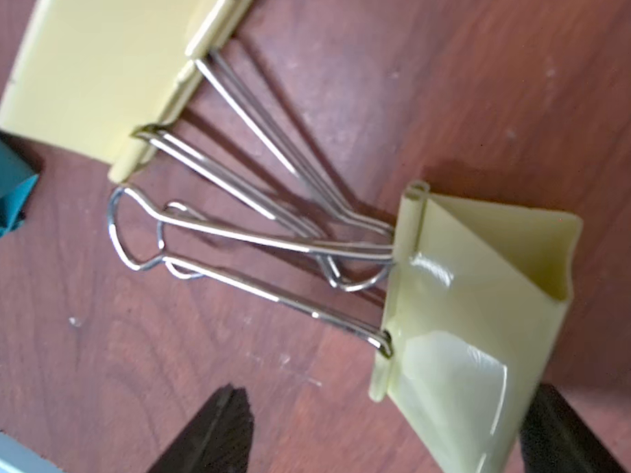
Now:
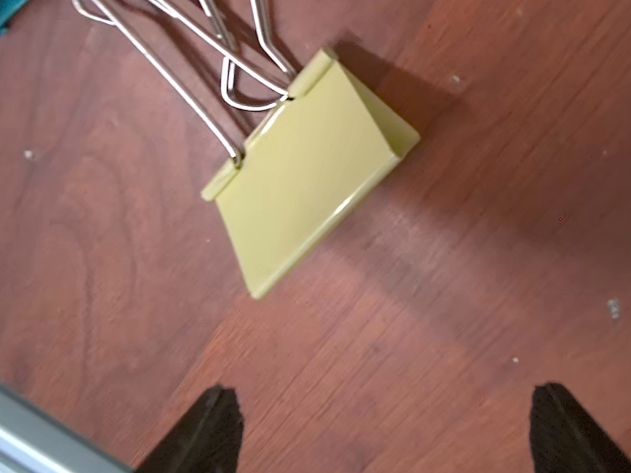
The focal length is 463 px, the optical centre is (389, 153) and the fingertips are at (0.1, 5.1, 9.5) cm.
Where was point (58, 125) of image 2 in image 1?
[87, 295]
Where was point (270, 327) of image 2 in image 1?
[319, 467]
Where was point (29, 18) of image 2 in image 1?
[37, 210]
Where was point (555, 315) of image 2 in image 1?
out of view
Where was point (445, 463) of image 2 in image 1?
out of view
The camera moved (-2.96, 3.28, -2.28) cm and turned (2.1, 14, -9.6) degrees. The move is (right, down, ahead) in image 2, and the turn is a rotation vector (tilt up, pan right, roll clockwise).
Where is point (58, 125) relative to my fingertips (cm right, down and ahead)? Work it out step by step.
Same point in image 1: (87, 295)
Lens distortion: small
Corrected for the turn = (87, 295) rotated by (-2.1, -14, 9.6) degrees = (-143, 273)
Parallax in x = -143 - 58 = -201 px
Pixels from centre = -143 - 389 = -532 px
Depth = (focal length * move right - pixels from centre * move ahead) / parallax = (463 * (-2.96) - (-532) * (-2.28)) / (-201) = (-1370.48 - 1212.96) / (-201) = -2583.44 / (-201) = 12.9 cm
Right of the camera = (x - centre x) * depth / focal length = (58 - 389) * 12.9 / 463 = -9.2 cm
Down from the camera = (y - centre y) * depth / focal length = (125 - 153) * 12.9 / 463 = -0.8 cm
From the fingertips = (right, down, depth) - fingertips = (-9.2, -0.8, 12.9) - (0.1, 5.1, 9.5) = (-9.3, -5.9, 3.4) cm
Between the fingers? no
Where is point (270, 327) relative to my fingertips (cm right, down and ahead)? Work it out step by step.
Same point in image 1: (319, 467)
Lens distortion: small
Corrected for the turn = (319, 467) rotated by (-2.1, -14, 9.6) degrees = (132, 493)
Parallax in y = 493 - 327 = 166 px
Pixels from centre = 493 - 153 = 340 px
Depth = (focal length * move down - pixels from centre * move ahead) / parallax = (463 * 3.28 - 340 * (-2.28)) / 166 = (1518.64 - (-775.2)) / 166 = 2293.84 / 166 = 13.8 cm
Right of the camera ≈ -3.6 cm
Down from the camera ≈ 4.9 cm
From the fingertips = (right, down, depth) - fingertips = (-3.6, 4.9, 13.8) - (0.1, 5.1, 9.5) = (-3.7, -0.2, 4.3) cm
Between the fingers? no
